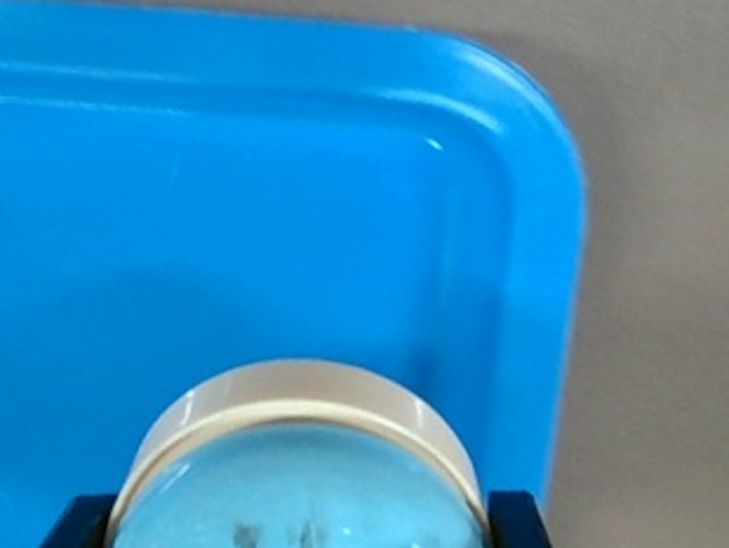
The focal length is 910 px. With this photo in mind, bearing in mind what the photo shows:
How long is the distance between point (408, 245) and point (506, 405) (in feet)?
0.144

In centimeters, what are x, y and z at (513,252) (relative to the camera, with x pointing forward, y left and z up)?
(18.8, -3.1, 0.5)

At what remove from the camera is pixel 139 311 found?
22.3 centimetres

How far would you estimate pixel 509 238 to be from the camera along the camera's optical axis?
0.188m

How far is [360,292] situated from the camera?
0.220m

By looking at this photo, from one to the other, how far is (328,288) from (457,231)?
34 mm

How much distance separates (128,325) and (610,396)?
12.1 cm

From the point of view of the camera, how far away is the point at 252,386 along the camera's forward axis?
14.4cm

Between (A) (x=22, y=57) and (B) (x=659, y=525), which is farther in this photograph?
(B) (x=659, y=525)

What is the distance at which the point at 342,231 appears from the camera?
0.215m

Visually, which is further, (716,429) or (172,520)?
(716,429)

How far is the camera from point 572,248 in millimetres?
187

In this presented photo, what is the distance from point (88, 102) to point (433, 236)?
8.6 centimetres

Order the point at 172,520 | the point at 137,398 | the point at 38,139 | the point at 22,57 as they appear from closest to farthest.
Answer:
the point at 172,520 < the point at 22,57 < the point at 38,139 < the point at 137,398

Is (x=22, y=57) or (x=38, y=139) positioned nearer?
(x=22, y=57)

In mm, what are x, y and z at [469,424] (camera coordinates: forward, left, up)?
(213, -24, -34)

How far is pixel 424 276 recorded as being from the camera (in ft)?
0.716

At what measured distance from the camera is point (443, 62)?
6.90 inches

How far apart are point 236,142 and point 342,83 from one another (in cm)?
4.1

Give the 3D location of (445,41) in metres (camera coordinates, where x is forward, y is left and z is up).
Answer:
(0.174, -0.016, 0.045)

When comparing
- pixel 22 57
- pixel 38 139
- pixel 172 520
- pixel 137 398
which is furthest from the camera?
pixel 137 398

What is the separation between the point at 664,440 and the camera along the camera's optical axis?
236 mm

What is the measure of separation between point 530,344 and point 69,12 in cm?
11.5
